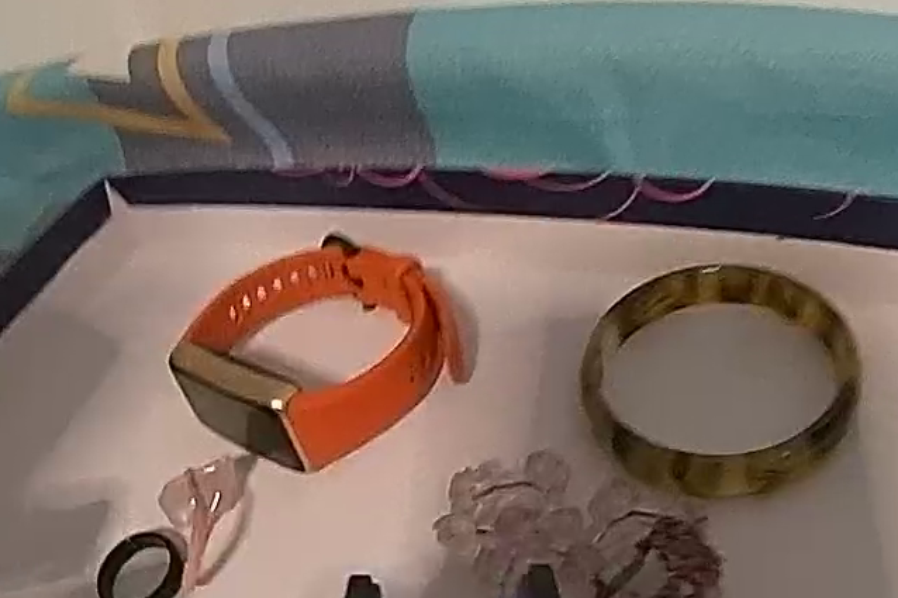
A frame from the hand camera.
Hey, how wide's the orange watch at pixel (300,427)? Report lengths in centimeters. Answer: Maybe 6.5 centimeters.
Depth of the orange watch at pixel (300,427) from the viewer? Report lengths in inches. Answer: 7.3 inches from the camera.
